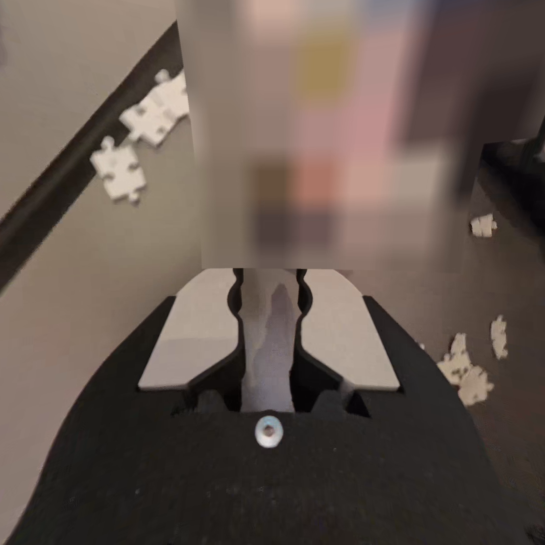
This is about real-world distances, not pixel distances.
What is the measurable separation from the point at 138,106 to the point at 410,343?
0.718ft

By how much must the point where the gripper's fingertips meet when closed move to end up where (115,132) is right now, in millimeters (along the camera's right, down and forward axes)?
(-108, -88, 16)

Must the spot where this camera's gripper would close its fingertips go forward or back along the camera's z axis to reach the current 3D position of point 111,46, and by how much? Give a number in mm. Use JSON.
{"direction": "forward", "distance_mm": 20}

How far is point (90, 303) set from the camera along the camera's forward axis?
147 millimetres

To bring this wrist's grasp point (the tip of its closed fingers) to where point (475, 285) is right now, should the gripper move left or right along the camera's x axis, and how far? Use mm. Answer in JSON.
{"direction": "right", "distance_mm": 239}

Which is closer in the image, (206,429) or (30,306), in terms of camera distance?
(206,429)

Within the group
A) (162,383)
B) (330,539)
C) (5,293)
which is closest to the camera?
(330,539)

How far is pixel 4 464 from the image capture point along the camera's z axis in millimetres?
127

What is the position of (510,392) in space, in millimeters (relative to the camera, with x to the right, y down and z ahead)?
(279, 140, 268)

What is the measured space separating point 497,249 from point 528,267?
6.4cm

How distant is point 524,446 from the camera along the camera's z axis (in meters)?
0.27

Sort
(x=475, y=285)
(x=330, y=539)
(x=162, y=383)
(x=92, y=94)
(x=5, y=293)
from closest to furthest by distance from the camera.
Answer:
(x=330, y=539) < (x=162, y=383) < (x=5, y=293) < (x=92, y=94) < (x=475, y=285)

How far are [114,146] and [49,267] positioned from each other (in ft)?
0.30

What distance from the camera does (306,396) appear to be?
0.19 meters

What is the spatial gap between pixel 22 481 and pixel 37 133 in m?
0.21

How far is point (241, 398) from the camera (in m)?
0.17

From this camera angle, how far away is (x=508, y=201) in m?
0.30

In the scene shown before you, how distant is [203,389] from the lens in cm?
6.4

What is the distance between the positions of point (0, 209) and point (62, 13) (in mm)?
140

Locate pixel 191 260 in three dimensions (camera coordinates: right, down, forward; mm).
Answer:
(-60, -9, 169)

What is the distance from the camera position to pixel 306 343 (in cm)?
7.3

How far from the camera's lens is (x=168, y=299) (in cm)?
9.2

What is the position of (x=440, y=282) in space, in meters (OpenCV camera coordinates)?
(0.184, 0.011, 0.250)

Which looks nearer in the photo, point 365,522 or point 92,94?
point 365,522

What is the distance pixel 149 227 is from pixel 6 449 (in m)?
0.15

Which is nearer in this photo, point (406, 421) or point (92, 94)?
point (406, 421)

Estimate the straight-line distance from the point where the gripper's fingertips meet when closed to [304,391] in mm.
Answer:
119
